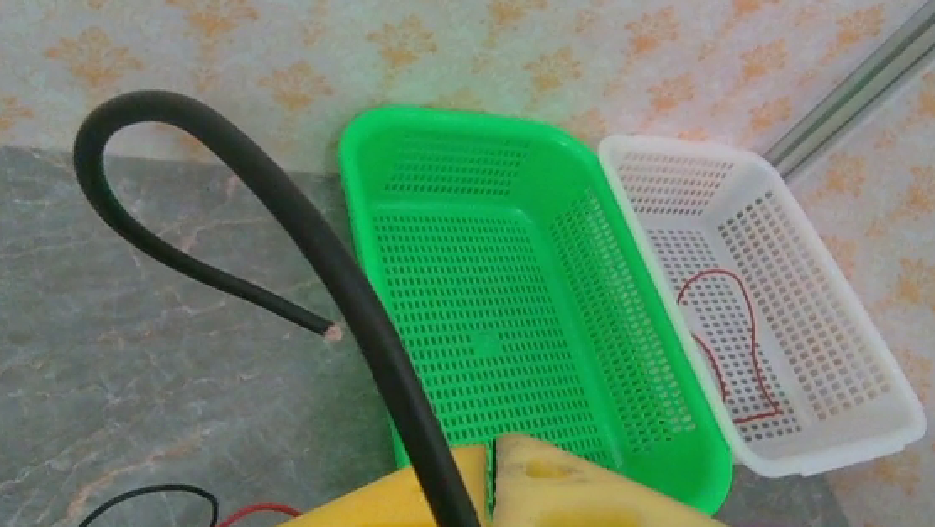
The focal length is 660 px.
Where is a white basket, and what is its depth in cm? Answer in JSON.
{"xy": [707, 207], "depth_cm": 80.6}
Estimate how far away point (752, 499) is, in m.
0.61
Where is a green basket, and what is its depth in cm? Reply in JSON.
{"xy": [500, 258], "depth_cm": 64.7}
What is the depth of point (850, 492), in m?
0.71
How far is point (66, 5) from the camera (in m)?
0.43
